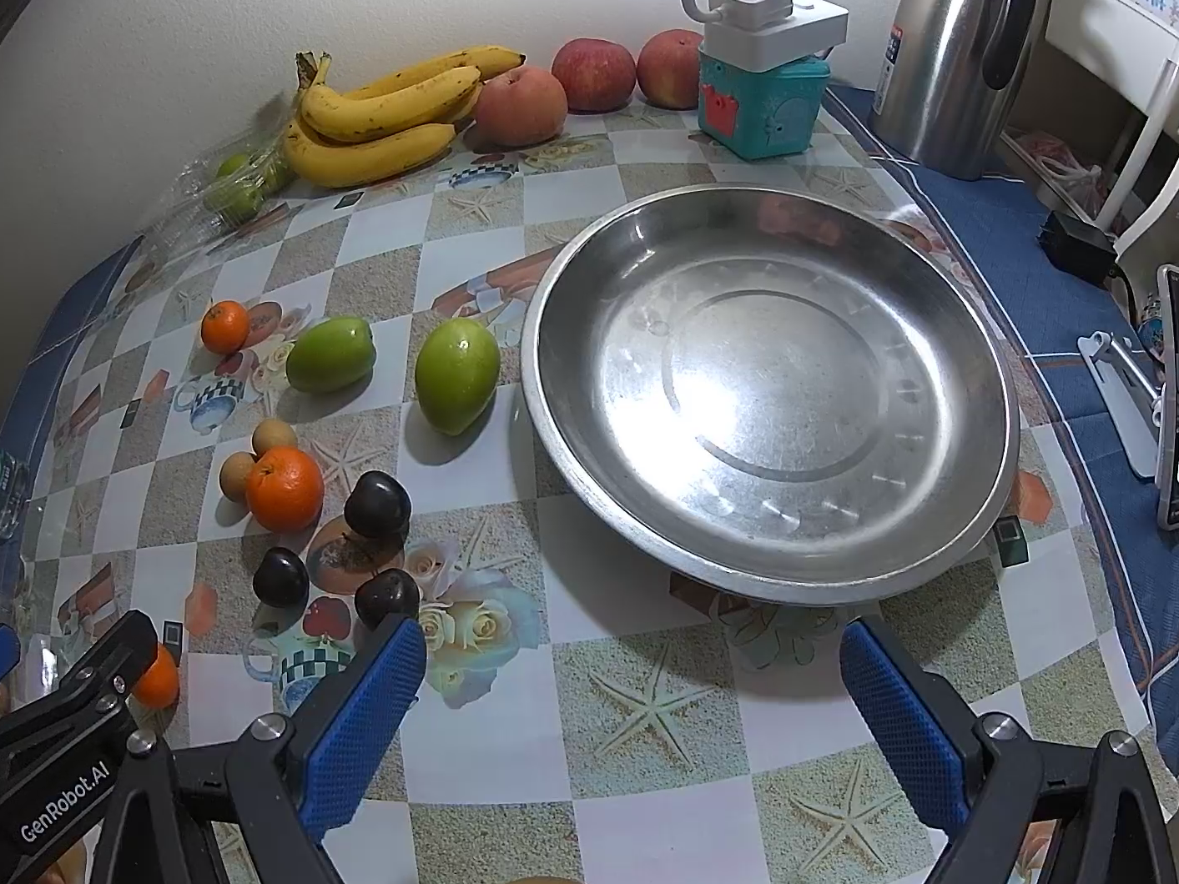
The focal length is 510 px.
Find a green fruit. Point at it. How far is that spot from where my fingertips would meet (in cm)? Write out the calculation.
Where the fingertips would meet: at (633, 616), depth ~ 12.9 cm
Green fruit: at (457, 366), depth ~ 20.8 cm
Ahead = object depth - fingertip depth = 20.8 - 12.9 = 7.9 cm
Right of the fingertips ~ -7.5 cm
Down from the fingertips ~ -8.3 cm
Total distance = sqrt(ahead**2 + right**2 + down**2) = sqrt(7.9**2 + (-7.5)**2 + (-8.3)**2) = 13.7 cm
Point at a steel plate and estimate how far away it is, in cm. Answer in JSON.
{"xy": [763, 389], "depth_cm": 23.8}
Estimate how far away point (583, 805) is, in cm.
16.1
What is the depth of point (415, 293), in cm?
27.1
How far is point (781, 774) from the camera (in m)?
0.164
